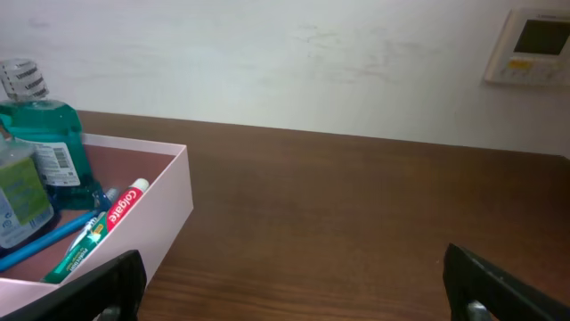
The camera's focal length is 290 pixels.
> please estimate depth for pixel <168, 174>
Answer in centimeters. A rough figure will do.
29 centimeters
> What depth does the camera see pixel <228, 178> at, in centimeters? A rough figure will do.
44 centimeters
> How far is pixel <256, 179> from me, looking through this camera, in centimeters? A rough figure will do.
45 centimeters
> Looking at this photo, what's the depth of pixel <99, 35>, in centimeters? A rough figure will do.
56 centimeters
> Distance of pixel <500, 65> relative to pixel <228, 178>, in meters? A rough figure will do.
0.53 meters
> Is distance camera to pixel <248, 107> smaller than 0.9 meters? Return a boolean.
True
